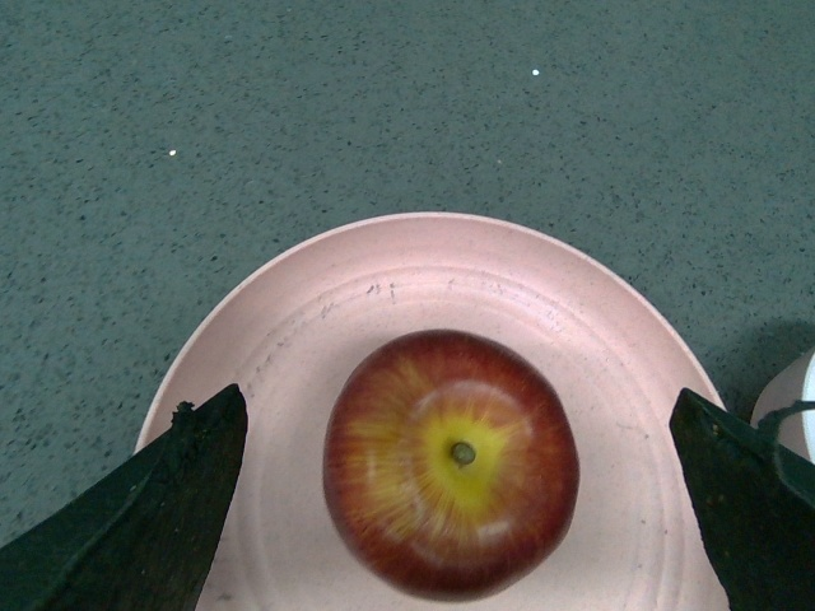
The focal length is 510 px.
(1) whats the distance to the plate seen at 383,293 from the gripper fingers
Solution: From the fingertips, the distance to the plate seen at 383,293 comes to 12.6 centimeters.
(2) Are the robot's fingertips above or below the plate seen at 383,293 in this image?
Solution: The robot's fingertips appear below the plate seen at 383,293 in the image.
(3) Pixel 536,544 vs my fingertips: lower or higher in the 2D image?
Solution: In the 2D image, pixel 536,544 appears lower than the fingertips.
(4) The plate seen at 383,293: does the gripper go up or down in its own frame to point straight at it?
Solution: In gripper coordinates, the vertical direction toward the plate seen at 383,293 is down.
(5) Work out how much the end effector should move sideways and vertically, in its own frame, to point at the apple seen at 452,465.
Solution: To line the gripper up with the apple seen at 452,465 in its own frame, it should move 0.2 centimeters to the right and 3.4 centimeters down.
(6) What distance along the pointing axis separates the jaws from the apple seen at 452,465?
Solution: To be level with the apple seen at 452,465, the gripper must still advance 1.6 centimeters.
